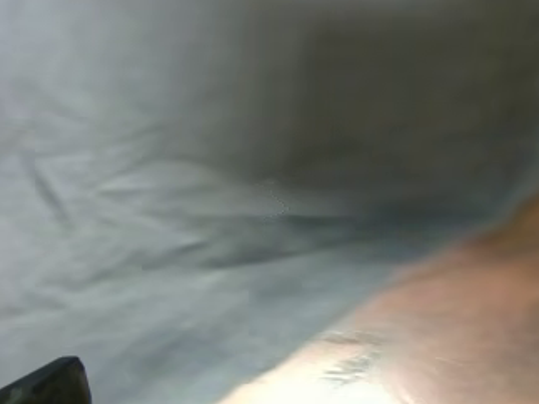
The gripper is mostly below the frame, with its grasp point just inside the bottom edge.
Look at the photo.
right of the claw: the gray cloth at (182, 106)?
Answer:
no
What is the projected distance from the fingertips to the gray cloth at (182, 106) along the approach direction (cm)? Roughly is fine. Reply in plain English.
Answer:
In the pointing direction, the distance still to close between the jaws and the gray cloth at (182, 106) is 11 cm.
